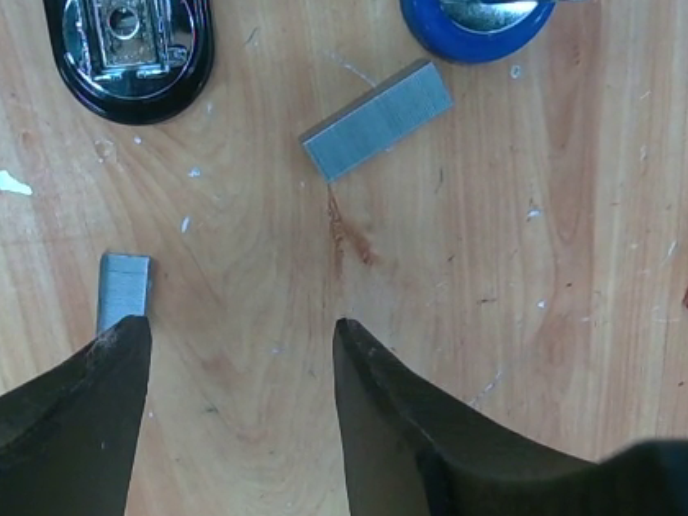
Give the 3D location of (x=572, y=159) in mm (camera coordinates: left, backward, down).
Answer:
(-61, -180, -27)

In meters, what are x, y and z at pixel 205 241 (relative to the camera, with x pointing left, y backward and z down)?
(0.037, -0.167, -0.004)

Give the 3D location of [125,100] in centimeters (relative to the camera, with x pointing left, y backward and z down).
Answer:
(5.0, -14.1, -3.6)

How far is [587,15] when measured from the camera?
6.50 inches

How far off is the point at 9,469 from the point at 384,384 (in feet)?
0.187

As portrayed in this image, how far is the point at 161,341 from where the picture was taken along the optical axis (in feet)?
0.577

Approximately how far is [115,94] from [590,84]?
0.120 m

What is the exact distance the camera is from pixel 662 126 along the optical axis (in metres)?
0.182

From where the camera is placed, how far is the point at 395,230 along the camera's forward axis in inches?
6.98

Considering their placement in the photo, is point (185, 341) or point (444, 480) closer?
point (444, 480)

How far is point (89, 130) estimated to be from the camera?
150mm

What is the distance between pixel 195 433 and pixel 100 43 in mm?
115

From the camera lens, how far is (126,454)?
123 millimetres

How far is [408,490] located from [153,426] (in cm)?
13.0

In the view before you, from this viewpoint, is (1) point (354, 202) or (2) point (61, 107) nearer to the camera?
(2) point (61, 107)

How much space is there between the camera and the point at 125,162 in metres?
0.155

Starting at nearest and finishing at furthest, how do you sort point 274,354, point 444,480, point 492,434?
1. point 444,480
2. point 492,434
3. point 274,354

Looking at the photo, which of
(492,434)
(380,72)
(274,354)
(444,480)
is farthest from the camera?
(274,354)

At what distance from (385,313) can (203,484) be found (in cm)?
8.0

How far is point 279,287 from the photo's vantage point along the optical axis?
177mm

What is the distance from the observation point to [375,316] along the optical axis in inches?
7.35

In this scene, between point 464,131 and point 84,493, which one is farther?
point 464,131

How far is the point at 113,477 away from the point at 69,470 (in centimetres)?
2.8
